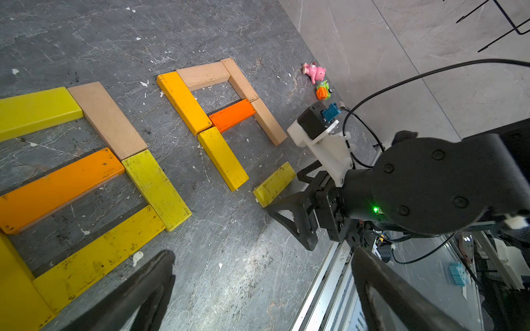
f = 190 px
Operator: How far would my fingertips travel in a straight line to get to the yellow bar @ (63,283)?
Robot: 0.174 meters
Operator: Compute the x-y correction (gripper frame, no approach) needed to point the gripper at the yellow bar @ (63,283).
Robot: left: 0.160 meters and down: 0.062 meters
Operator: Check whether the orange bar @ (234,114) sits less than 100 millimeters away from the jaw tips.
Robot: no
